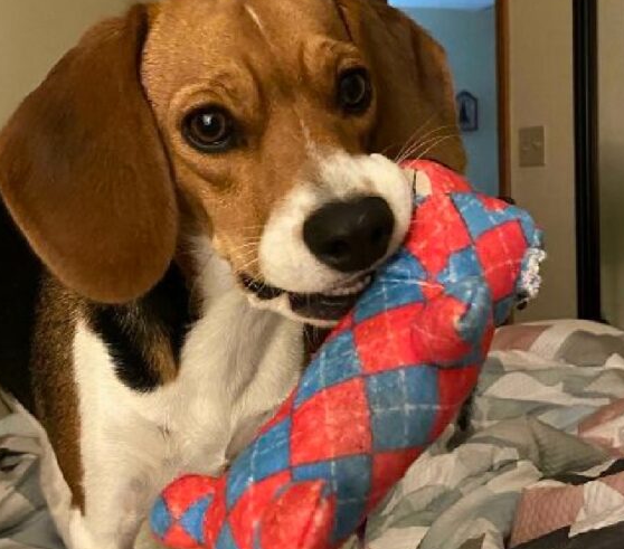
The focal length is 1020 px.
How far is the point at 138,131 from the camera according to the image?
1.12 metres

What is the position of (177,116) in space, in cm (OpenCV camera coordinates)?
(-15, -17, 112)

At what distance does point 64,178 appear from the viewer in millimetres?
1132

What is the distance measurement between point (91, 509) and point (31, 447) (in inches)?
40.5

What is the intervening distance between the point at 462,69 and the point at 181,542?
7.12 metres

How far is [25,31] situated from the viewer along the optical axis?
3.56 metres

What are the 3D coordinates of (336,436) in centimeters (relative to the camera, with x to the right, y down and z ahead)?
(2, 13, 84)

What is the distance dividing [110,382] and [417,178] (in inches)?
18.0

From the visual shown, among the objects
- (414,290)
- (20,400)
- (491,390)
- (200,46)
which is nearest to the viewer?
(414,290)

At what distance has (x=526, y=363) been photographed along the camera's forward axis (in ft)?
7.84

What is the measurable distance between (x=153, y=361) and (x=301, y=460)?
409mm

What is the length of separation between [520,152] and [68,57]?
259 centimetres

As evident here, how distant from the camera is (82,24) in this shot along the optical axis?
144 inches

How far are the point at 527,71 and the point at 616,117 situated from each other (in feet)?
1.58

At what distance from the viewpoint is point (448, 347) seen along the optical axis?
83cm

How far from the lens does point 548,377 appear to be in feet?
7.37

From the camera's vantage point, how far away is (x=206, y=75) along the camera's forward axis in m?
1.11

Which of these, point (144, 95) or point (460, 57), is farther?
point (460, 57)

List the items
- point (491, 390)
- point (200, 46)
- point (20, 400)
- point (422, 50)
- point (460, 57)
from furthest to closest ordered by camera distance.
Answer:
point (460, 57), point (491, 390), point (20, 400), point (422, 50), point (200, 46)

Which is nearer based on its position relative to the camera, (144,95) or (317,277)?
(317,277)

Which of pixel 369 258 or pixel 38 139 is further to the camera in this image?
pixel 38 139

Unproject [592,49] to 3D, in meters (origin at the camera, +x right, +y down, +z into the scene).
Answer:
(0.87, -0.69, 3.19)

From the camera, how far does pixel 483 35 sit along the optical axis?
782 cm
